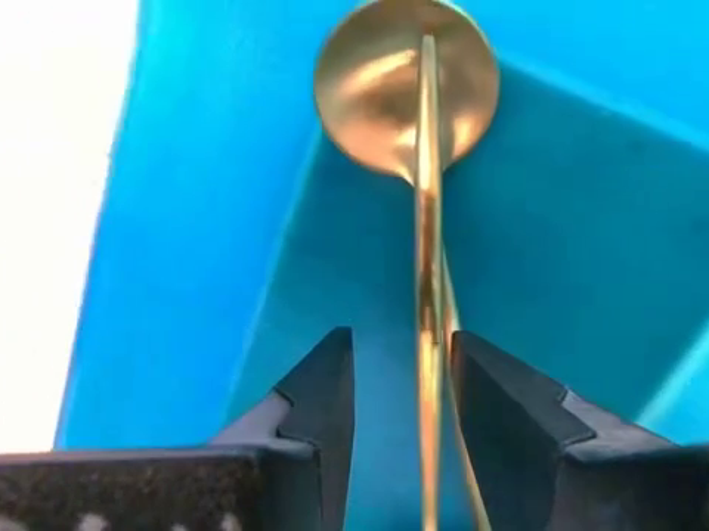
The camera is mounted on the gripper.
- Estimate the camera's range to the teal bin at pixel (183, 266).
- 5.5 inches
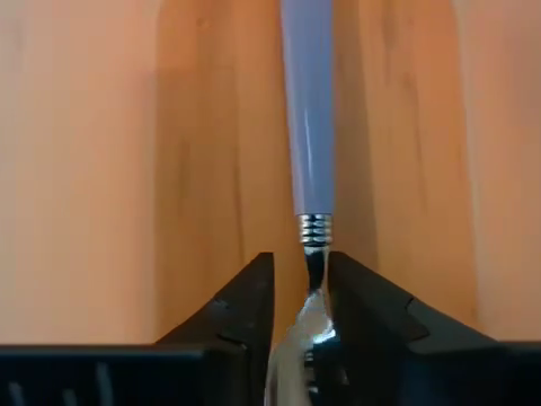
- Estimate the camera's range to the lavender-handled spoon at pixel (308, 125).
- 4.2 inches
